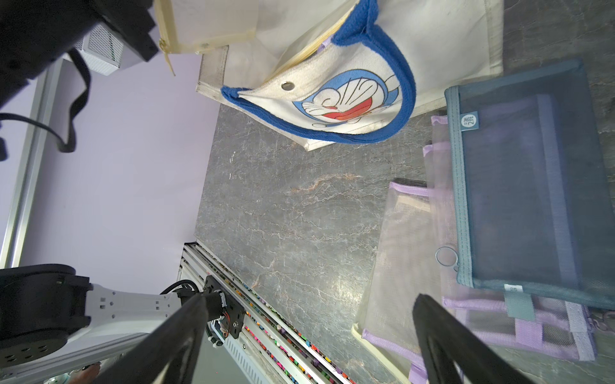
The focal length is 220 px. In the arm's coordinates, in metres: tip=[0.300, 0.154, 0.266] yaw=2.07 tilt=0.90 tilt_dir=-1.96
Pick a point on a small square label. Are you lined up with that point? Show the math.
Small square label: pixel (511, 288)
Spot straight below the gripper: (427, 258)
Error right in the picture: about 0.079 m
Error up in the picture: about -0.022 m
Picture right, in the arm's axes = (cos(yaw), sin(yaw)) = (cos(2.07), sin(2.07)) = (-0.479, 0.878)
Picture up, in the arm's axes = (-sin(yaw), cos(yaw)) = (-0.878, -0.479)
Move = error right * picture right + error up * picture up = 0.079 * (-0.479, 0.878) + (-0.022) * (-0.878, -0.479) = (-0.019, 0.080) m
New position = tip + move = (0.300, 0.154) + (-0.019, 0.080) = (0.281, 0.234) m
Distance to move = sqrt((-0.019)^2 + 0.080^2) = 0.082 m
Lined up (within 0.02 m)? 0.082 >= 0.02, so no
